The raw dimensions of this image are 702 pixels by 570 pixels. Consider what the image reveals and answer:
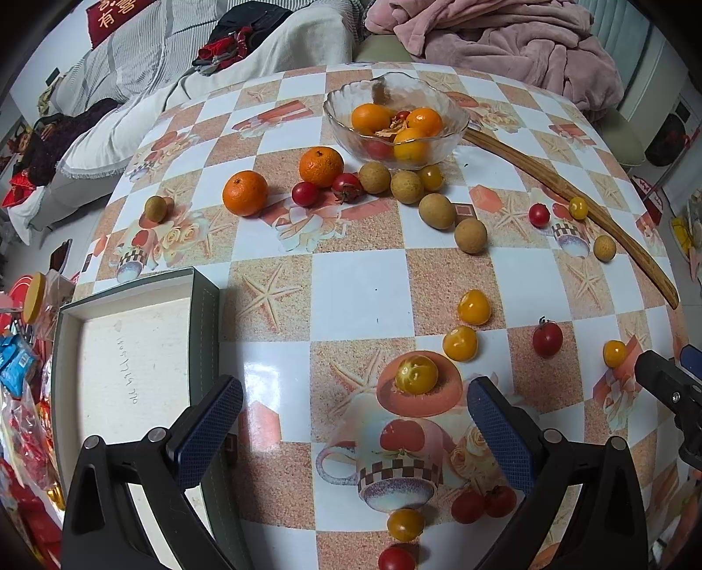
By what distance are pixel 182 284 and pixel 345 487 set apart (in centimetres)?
17.5

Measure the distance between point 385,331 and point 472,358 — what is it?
60 mm

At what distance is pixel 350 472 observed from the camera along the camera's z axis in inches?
5.46

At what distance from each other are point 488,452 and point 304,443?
0.116 metres

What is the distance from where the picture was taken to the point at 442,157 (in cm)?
19.2

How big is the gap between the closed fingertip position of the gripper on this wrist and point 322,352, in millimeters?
41

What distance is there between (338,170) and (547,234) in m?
0.188

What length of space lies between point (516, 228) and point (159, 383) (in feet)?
1.013

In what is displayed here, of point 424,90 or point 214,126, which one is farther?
point 214,126

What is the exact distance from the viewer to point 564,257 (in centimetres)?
18.0

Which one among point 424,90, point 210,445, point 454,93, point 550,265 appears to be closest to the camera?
point 210,445

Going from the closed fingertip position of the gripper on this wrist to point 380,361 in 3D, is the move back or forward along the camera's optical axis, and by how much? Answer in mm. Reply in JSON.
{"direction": "forward", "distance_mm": 32}

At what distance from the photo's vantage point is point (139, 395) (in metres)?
0.154

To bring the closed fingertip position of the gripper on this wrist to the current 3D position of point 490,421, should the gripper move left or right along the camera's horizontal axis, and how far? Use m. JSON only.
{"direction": "right", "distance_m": 0.050}

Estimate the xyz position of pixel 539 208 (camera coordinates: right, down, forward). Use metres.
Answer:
(0.157, -0.077, 0.180)

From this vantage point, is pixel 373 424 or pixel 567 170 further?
pixel 567 170

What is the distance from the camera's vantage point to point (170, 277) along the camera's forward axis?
157 millimetres

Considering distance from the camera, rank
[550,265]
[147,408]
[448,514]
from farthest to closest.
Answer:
[550,265], [147,408], [448,514]

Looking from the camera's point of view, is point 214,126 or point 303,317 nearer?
point 303,317

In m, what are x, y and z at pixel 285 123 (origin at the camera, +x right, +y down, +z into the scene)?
(-0.079, -0.204, 0.259)

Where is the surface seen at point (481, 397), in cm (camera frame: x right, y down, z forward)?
(5.0, 3.8, 9.1)

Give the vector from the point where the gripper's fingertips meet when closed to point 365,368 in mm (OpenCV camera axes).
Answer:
(7, 8, 31)

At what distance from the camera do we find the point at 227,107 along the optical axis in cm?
29.0

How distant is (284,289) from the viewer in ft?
0.602

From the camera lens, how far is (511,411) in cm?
7.6

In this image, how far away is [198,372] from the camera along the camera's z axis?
0.449 ft

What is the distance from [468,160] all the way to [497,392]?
225 mm
